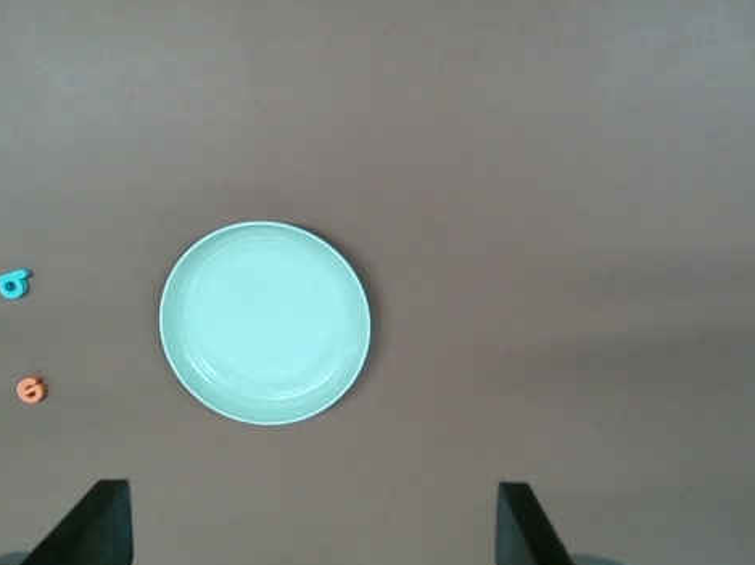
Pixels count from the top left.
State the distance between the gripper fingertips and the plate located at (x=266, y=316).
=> Something like 444mm.
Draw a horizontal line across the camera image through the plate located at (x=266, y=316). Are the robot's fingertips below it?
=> Yes.
